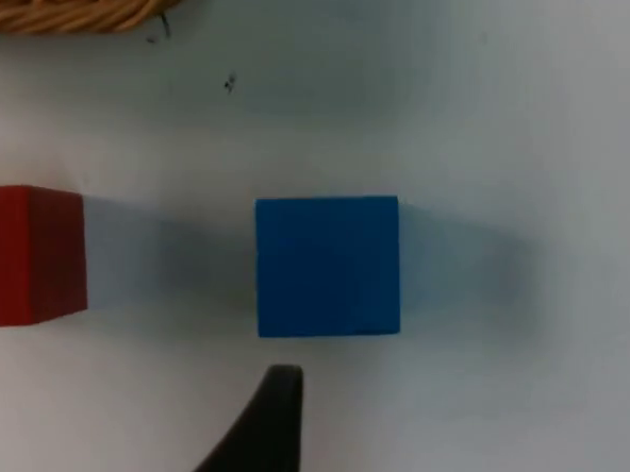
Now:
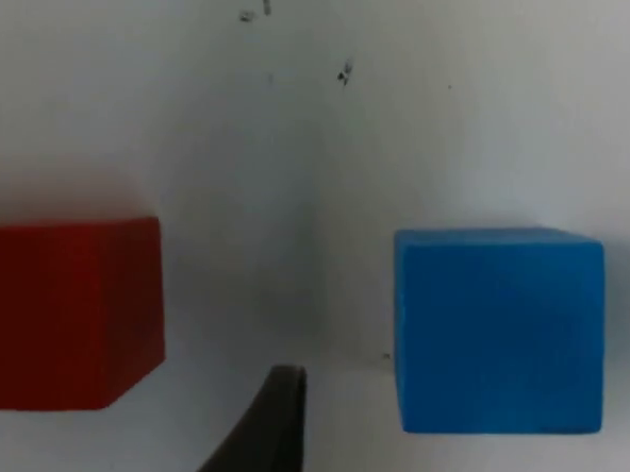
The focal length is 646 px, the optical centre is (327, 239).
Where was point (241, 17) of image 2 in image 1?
[147, 39]
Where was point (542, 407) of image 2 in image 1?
[356, 315]
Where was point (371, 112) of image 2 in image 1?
[250, 113]
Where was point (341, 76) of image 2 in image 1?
[226, 84]
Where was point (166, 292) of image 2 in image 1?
[87, 254]
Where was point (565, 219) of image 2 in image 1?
[397, 194]
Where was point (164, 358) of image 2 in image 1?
[85, 307]
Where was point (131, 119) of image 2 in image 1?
[61, 117]
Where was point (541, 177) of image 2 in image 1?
[378, 162]
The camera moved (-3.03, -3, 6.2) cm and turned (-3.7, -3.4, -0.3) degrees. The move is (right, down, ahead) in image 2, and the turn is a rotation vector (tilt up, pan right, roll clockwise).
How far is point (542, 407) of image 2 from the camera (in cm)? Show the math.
In image 1: (356, 315)
Lens distortion: small
With the camera's turn undone = (356, 315) rotated by (3.7, 3.4, 0.3) degrees = (394, 273)
Parallax in x = 394 - 542 = -148 px
Pixels from centre = 394 - 327 = 67 px
Depth = (focal length * move right - pixels from centre * move ahead) / parallax = (646 * (-3.03) - 67 * 6.2) / (-148) = (-1957.38 - 415.4) / (-148) = -2372.78 / (-148) = 16.0 cm
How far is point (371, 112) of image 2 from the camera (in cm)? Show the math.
In image 1: (250, 113)
Lens distortion: small
With the camera's turn undone = (250, 113) rotated by (3.7, 3.4, 0.3) degrees = (289, 70)
Parallax in x = 289 - 371 = -82 px
Pixels from centre = 289 - 327 = -38 px
Depth = (focal length * move right - pixels from centre * move ahead) / parallax = (646 * (-3.03) - (-38) * 6.2) / (-82) = (-1957.38 - (-235.6)) / (-82) = -1721.78 / (-82) = 21.0 cm
